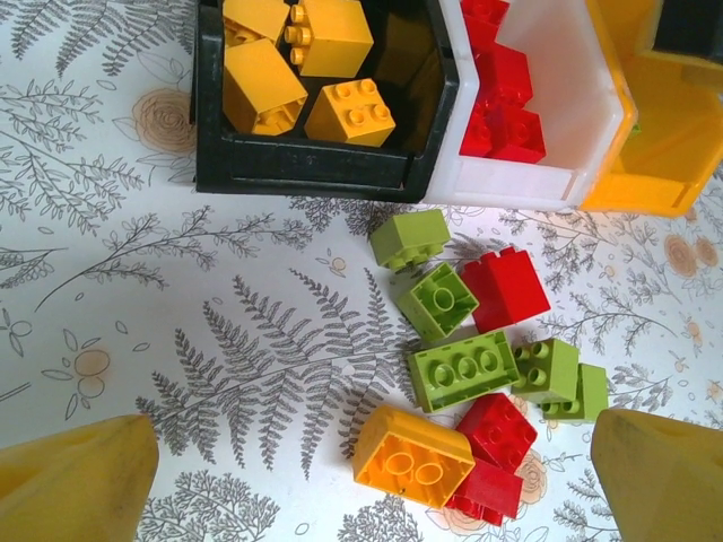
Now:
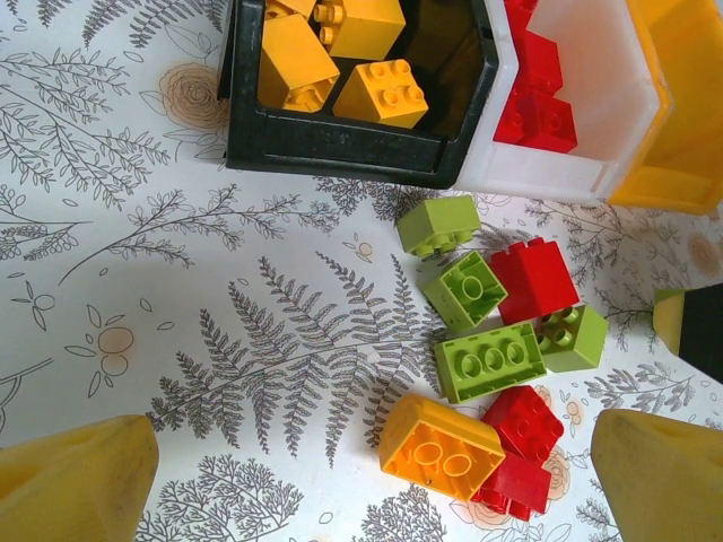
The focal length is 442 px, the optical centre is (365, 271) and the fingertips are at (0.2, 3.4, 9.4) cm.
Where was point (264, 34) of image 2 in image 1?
[228, 62]
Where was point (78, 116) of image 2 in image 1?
[52, 146]
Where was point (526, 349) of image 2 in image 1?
[501, 357]
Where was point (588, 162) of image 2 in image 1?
[556, 171]
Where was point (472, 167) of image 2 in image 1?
[440, 182]
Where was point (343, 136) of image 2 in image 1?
[310, 157]
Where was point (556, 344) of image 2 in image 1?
[534, 356]
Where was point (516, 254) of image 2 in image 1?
[487, 264]
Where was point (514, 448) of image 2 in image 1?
[487, 455]
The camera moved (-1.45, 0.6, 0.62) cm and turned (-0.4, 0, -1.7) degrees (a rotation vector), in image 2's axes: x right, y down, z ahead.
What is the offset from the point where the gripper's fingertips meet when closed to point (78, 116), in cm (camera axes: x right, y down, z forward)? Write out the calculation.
Same point in image 1: (52, 146)
Lens distortion: small
Corrected for the turn = (52, 146) rotated by (0.4, 0, 1.7) degrees = (55, 133)
Shift in x = 55 - 78 = -23 px
Pixels from centre = 55 - 365 = -310 px
Depth = (focal length * move right - pixels from centre * move ahead) / shift = (442 * (-1.45) - (-310) * 0.62) / (-23) = (-640.9 - (-192.2)) / (-23) = -448.7 / (-23) = 19.5 cm
Right of the camera: about -12.9 cm
Down from the camera: about -6.9 cm
Offset = (right, down, depth) - fingertips = (-12.9, -6.9, 19.5) - (0.2, 3.4, 9.4) = (-13.1, -10.3, 10.1) cm
If I closed now, would that point be between the fingertips? no
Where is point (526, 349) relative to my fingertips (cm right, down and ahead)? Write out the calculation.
Same point in image 1: (501, 357)
Lens distortion: small
Corrected for the turn = (501, 357) rotated by (0.4, 0, 1.7) degrees = (498, 358)
Shift in x = 498 - 526 = -28 px
Pixels from centre = 498 - 365 = 133 px
Depth = (focal length * move right - pixels from centre * move ahead) / shift = (442 * (-1.45) - 133 * 0.62) / (-28) = (-640.9 - 82.46) / (-28) = -723.36 / (-28) = 25.8 cm
Right of the camera = (x - centre x) * depth / focal length = (526 - 365) * 25.8 / 442 = 9.4 cm
Down from the camera = (y - centre y) * depth / focal length = (349 - 271) * 25.8 / 442 = 4.6 cm
Offset = (right, down, depth) - fingertips = (9.4, 4.6, 25.8) - (0.2, 3.4, 9.4) = (9.2, 1.2, 16.4) cm
If I closed now, would that point be between the fingertips? no
